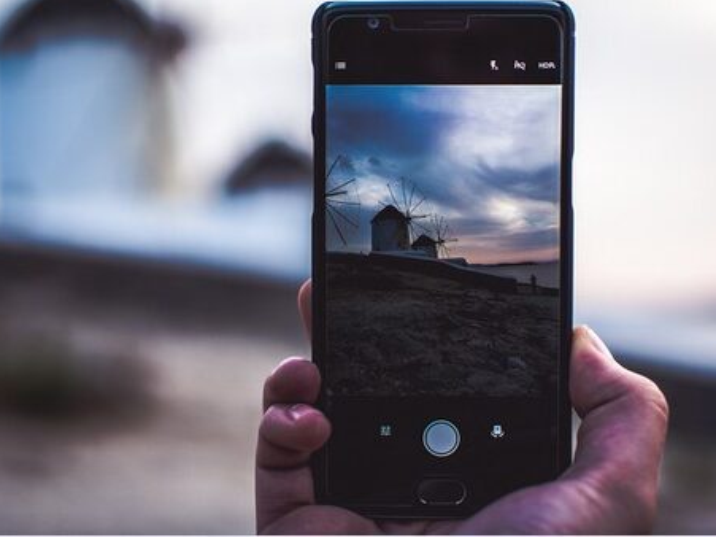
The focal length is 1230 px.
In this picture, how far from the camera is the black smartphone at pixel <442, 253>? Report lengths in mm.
360 mm
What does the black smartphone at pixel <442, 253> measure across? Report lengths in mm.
76 mm
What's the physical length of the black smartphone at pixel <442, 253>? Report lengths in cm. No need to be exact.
15 cm
